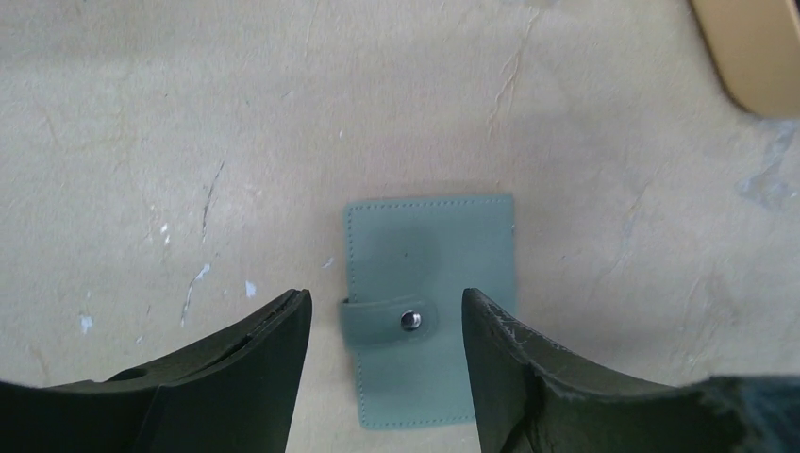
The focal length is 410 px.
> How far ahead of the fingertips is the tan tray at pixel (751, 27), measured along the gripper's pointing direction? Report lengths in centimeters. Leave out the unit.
10
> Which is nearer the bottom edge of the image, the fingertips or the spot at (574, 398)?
the spot at (574, 398)
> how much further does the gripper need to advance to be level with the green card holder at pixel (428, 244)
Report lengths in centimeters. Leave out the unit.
3
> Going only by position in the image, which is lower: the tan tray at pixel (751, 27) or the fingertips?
the fingertips
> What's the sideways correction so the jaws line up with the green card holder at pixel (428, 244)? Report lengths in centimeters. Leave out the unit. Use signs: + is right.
+2
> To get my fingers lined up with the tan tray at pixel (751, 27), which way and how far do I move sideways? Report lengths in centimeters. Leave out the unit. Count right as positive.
+16
